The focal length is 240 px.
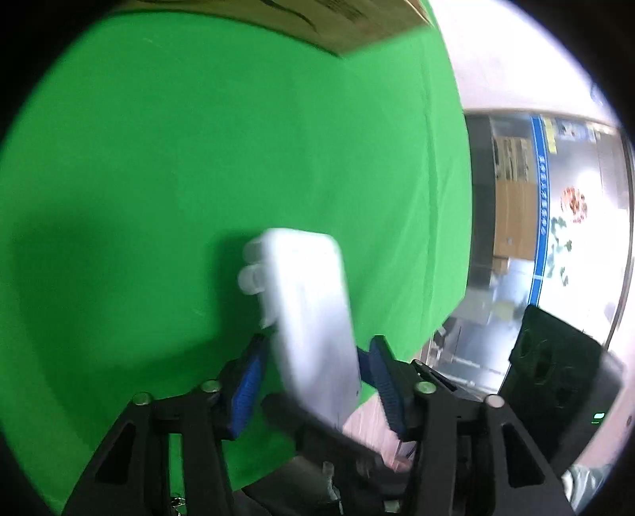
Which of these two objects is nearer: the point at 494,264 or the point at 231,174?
the point at 231,174

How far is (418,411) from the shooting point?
64 millimetres

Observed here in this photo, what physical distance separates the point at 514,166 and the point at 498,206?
383mm

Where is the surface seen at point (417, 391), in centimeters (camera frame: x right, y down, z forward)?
(3.3, 3.9, 6.9)

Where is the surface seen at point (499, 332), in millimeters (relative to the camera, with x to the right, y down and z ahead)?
(1712, 559, 1778)

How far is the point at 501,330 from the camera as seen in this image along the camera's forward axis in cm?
175.6

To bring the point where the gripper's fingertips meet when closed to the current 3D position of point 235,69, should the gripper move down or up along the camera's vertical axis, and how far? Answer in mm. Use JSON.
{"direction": "up", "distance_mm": 134}

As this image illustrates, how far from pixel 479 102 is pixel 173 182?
2.163m

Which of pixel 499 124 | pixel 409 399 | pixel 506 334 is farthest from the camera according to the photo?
pixel 506 334

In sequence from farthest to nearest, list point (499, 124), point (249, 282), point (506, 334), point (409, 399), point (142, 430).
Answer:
point (506, 334) → point (499, 124) → point (249, 282) → point (409, 399) → point (142, 430)

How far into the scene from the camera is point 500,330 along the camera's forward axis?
1771 millimetres

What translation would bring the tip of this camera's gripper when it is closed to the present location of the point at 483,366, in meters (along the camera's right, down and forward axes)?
(1.735, 0.941, 1.839)

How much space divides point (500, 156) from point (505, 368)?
198.2 cm

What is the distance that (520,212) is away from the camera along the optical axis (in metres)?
1.405

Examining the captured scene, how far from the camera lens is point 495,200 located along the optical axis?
1.554 meters

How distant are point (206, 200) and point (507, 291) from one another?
2.315 metres

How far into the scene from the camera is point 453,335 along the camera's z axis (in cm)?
218.5

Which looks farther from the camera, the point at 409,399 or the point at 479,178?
the point at 479,178

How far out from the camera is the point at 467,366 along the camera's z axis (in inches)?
83.46

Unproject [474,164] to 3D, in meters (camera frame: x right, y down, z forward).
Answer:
(1.325, -0.912, 1.604)

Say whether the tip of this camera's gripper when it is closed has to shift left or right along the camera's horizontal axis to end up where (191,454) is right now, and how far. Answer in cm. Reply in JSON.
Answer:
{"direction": "left", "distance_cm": 3.1}

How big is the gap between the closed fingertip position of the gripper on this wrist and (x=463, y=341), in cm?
256.7

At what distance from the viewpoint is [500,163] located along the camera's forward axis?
4.664 feet

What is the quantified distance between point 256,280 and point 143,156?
0.070 metres

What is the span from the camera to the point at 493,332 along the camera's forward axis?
6.012 ft

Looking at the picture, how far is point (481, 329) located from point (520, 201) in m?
1.241
